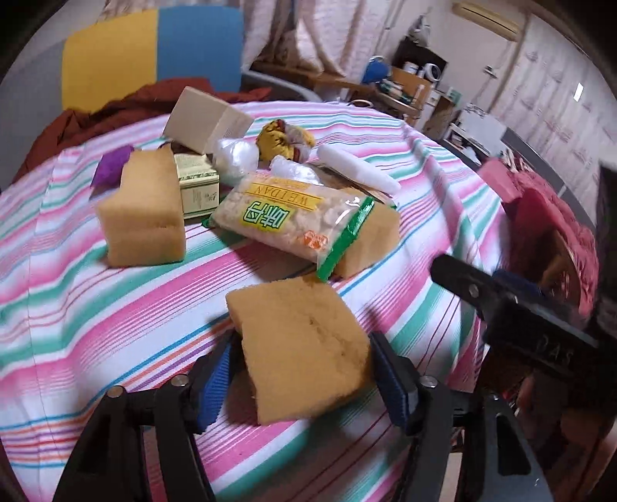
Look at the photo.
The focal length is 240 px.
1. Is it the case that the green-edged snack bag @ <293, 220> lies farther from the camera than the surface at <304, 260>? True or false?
false
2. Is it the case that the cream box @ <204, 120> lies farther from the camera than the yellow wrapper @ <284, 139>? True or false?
false
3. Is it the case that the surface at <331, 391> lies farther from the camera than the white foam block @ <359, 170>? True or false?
false
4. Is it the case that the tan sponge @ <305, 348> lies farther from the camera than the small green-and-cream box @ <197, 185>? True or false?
false
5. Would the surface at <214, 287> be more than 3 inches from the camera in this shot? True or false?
true
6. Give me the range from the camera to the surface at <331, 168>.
7.9 inches
